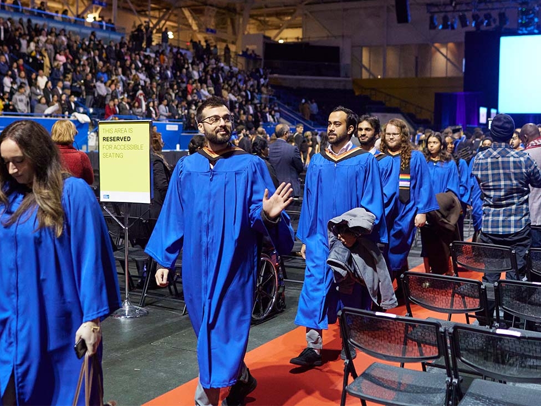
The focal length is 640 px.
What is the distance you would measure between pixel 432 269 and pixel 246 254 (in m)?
4.21

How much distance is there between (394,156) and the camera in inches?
235

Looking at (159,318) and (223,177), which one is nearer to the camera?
(223,177)

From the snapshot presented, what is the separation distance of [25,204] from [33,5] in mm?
22464

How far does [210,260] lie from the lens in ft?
11.3

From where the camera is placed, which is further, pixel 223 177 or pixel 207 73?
pixel 207 73

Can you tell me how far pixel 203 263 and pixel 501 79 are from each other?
1861 centimetres

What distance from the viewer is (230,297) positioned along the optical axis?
344 cm

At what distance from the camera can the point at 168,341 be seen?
511 cm

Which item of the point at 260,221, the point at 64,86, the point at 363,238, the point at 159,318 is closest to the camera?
the point at 260,221

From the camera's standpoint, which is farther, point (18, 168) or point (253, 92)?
point (253, 92)

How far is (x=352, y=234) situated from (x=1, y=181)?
7.61ft

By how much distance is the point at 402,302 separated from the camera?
21.3 feet

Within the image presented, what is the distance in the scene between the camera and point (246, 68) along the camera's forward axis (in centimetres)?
3235

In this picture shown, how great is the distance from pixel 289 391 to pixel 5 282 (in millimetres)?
2218

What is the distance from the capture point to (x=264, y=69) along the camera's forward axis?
105 feet

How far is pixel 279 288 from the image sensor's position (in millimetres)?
6069

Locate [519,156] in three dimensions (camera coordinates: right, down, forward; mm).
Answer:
(2053, -382, 5313)

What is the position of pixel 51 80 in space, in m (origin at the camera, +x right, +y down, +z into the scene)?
(-5.75, -3.23, 16.51)

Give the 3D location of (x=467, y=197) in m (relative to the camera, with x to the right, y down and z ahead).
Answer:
(2.65, -0.08, 8.66)

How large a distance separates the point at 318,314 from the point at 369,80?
104 ft

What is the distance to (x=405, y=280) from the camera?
13.7ft

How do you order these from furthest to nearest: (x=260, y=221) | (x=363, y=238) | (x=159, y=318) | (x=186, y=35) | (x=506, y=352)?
(x=186, y=35), (x=159, y=318), (x=363, y=238), (x=260, y=221), (x=506, y=352)
